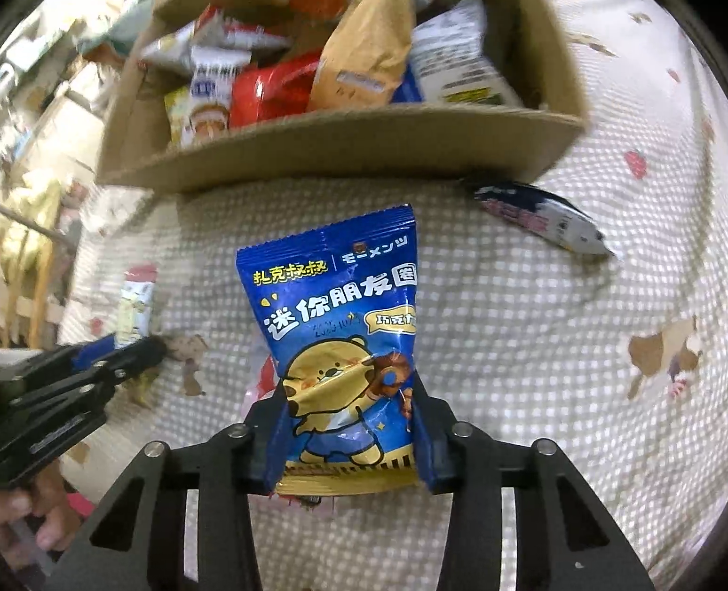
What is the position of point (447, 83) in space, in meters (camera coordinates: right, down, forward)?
(0.038, -0.094, 0.100)

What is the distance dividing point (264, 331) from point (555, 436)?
0.456 ft

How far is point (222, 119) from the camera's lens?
0.14 metres

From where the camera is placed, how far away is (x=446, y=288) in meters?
0.13

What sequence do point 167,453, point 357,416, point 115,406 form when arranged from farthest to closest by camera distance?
point 115,406, point 357,416, point 167,453

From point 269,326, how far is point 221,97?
149 mm

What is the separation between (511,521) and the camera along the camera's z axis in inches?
3.80

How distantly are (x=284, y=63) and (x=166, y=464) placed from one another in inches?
7.48

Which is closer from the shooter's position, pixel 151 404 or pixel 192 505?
pixel 192 505

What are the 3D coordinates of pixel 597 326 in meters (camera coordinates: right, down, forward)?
(0.113, 0.014, 0.105)

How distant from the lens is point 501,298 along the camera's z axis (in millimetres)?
125

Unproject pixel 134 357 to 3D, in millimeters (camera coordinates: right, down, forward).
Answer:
(-150, 40, 143)

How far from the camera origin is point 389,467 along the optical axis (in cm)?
9.1

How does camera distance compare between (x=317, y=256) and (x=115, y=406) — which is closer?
(x=317, y=256)

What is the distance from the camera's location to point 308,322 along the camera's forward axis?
0.11 meters

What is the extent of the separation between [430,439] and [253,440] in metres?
0.05

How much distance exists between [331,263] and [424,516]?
0.425ft

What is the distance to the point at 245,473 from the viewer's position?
2.44 inches

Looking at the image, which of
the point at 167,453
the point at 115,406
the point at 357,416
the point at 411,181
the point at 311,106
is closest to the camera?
the point at 167,453

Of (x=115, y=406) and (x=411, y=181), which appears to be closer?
(x=411, y=181)

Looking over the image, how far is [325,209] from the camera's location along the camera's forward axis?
0.16m

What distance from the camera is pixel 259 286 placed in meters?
0.11

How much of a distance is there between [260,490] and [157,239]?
0.746 feet
